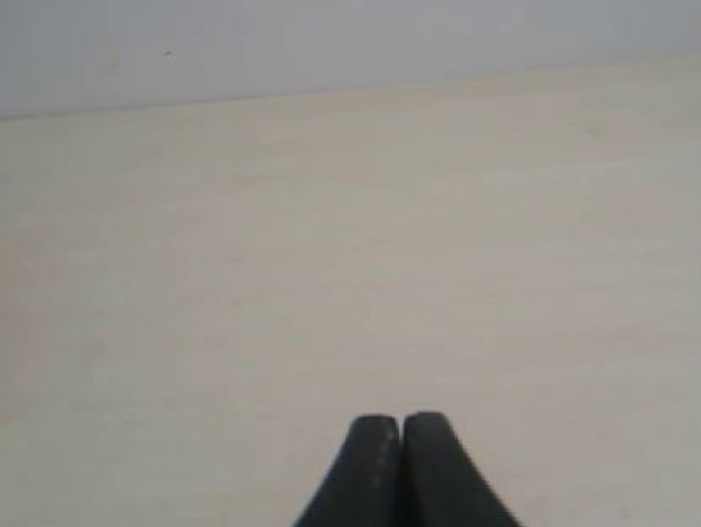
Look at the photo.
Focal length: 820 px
Measured from the camera, the point at x=260, y=146 is 24 inches away.
From the camera's viewpoint, the farther of the point at x=260, y=230 and the point at x=332, y=371 is the point at x=260, y=230.
The picture puts the point at x=344, y=61 at a depth of 27 inches.
The picture puts the point at x=393, y=475 at a depth of 4 inches.
From where the picture was taken, the point at x=441, y=125 is about 25 inches away.
Between the point at x=260, y=230 and the point at x=344, y=61, the distance is 9 inches.
